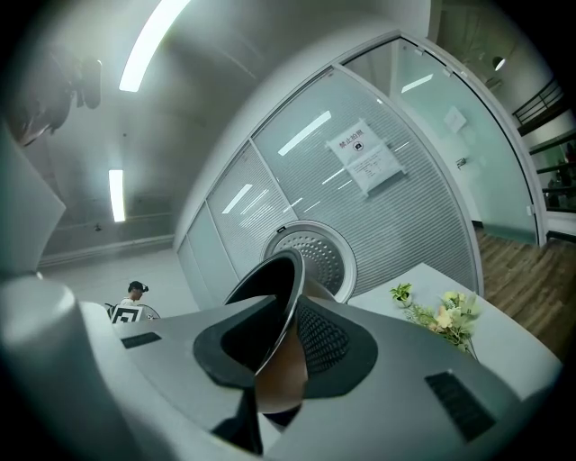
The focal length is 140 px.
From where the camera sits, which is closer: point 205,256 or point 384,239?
point 384,239

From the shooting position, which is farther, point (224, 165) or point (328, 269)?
point (224, 165)

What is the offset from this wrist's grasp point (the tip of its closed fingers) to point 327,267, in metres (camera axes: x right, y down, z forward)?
(0.111, 0.045, 0.227)

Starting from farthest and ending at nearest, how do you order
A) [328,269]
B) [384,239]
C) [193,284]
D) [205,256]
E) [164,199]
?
[193,284], [164,199], [205,256], [384,239], [328,269]

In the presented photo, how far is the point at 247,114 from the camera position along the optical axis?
125.2cm

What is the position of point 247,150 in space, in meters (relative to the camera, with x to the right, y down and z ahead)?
(-0.425, -0.848, 1.313)

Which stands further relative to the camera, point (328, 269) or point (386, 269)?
point (386, 269)

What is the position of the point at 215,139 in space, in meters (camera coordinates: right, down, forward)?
(-0.995, -1.270, 1.574)

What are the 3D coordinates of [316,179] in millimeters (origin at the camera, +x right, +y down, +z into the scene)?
(228, -384, 996)

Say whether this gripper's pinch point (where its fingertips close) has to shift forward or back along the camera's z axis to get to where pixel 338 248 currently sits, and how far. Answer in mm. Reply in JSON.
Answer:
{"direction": "forward", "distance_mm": 213}

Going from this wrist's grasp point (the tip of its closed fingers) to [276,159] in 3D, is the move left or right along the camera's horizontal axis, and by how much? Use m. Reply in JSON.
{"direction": "left", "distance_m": 0.082}

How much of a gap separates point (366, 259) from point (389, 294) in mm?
401

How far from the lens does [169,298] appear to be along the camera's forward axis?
2383mm

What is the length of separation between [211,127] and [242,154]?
2.926 feet

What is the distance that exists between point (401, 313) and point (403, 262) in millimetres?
565

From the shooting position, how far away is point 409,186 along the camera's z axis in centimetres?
68.7

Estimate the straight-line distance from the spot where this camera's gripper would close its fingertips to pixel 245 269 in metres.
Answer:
1.56

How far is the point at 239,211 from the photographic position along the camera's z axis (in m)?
1.46

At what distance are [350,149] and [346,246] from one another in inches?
33.95

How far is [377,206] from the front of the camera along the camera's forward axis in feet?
2.66

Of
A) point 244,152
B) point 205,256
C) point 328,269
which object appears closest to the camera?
point 328,269

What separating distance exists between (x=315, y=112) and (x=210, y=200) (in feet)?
5.49

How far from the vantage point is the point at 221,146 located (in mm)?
1519

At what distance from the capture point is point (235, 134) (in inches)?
54.32

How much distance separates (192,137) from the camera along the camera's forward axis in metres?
1.67

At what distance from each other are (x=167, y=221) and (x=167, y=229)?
1.039ft

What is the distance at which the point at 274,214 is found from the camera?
4.024 feet
